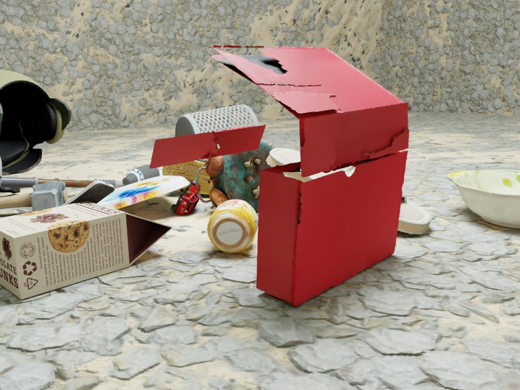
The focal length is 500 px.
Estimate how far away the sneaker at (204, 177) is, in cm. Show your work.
Opposite edges: (162, 172), (272, 144)
Physical size parallel to the image plane ≈ 22.6 cm
Size in the image = √((272 − 162)² + (172 − 144)²) = 114 px
Depth = focal length × physical size ÷ size in the image = 500 × 22.6 ÷ 114 = 99.1 cm
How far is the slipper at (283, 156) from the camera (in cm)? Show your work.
Opposite edges: (273, 149), (429, 227)
Physical size parallel to the image plane ≈ 26.3 cm
Size in the image = √((429 − 273)² + (227 − 149)²) = 174 px
Depth = focal length × physical size ÷ size in the image = 500 × 26.3 ÷ 174 = 75.6 cm
